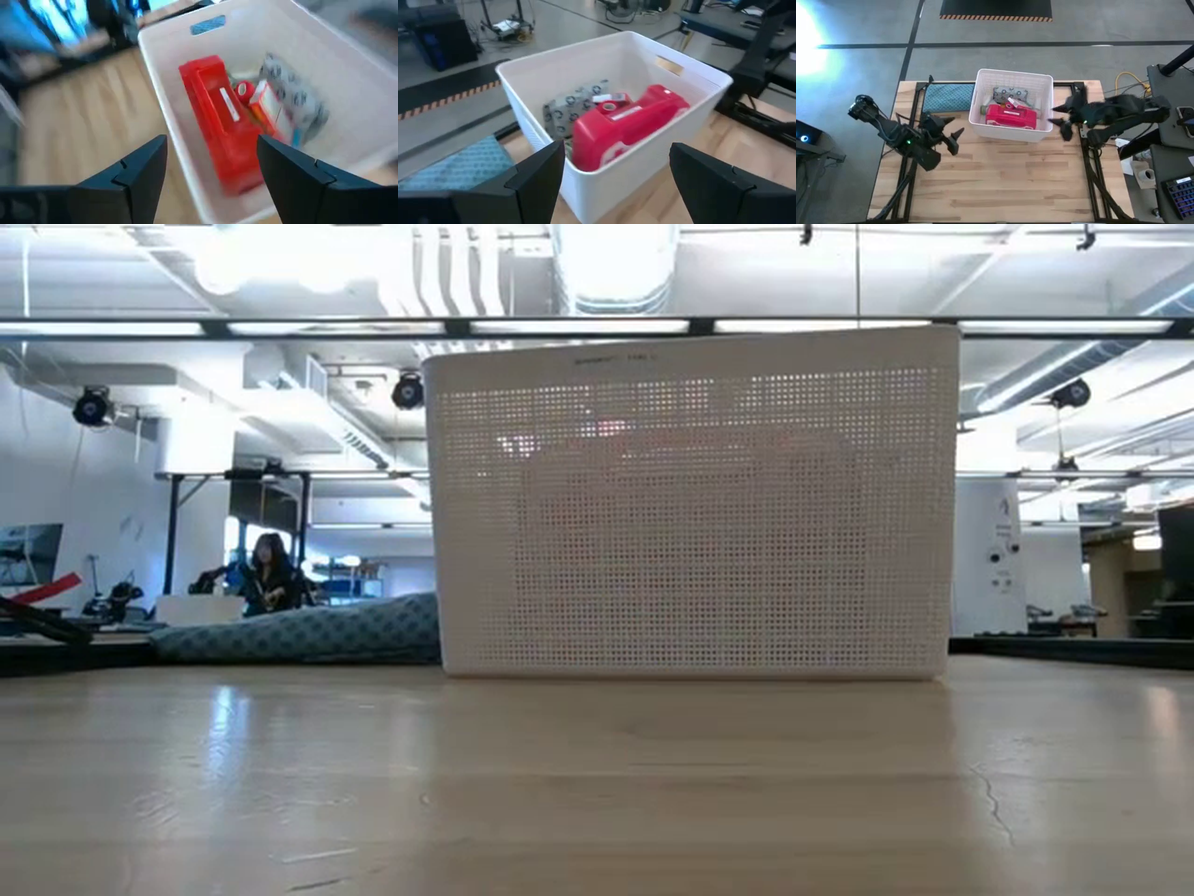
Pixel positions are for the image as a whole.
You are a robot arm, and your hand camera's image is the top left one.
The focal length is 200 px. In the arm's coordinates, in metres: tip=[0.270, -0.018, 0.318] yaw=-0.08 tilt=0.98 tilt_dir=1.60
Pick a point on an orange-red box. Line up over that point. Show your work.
Orange-red box: at (268, 107)
Where the gripper would land: (231, 222)
Error right in the image ≈ 0.079 m
Error up in the image ≈ 0.165 m
Image right, in the arm's axes = (cos(yaw), sin(yaw)) = (cos(-0.08), sin(-0.08)) = (0.997, -0.080)
Image up, in the arm's axes = (-sin(yaw), cos(yaw)) = (0.080, 0.997)
Move = error right × image right + error up × image up = 0.079 × (0.997, -0.080) + 0.165 × (0.080, 0.997) = (0.092, 0.158) m
Goal = tip + move = (0.270, -0.018) + (0.092, 0.158) = (0.362, 0.140) m
Length of the move = √(0.092² + 0.158²) = 0.183 m
Lined up before moving (within 0.02 m)? 0.183 ≥ 0.02, so no
